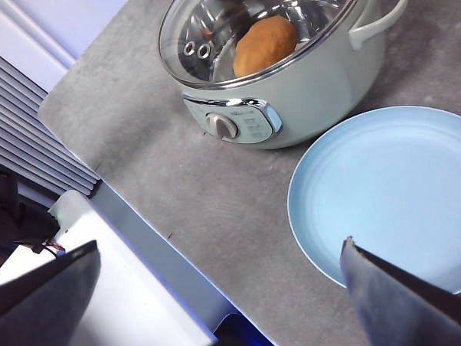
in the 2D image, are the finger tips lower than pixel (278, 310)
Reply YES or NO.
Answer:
NO
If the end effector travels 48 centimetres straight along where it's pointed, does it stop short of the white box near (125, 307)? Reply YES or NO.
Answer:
NO
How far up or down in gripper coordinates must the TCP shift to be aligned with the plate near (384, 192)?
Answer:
down: 0.064 metres
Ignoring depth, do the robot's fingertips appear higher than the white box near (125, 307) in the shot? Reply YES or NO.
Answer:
YES
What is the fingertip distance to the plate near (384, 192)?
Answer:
around 0.273 metres
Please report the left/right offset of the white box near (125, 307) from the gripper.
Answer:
left: 0.121 metres
